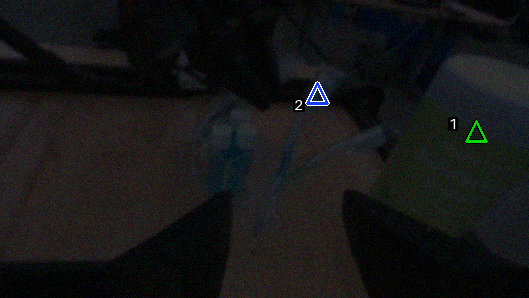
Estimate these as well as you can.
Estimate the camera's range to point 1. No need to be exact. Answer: Around 9 inches.
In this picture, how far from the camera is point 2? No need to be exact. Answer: 10 inches, roughly.
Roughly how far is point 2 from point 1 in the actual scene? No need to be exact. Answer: Around 5 inches, point to point.
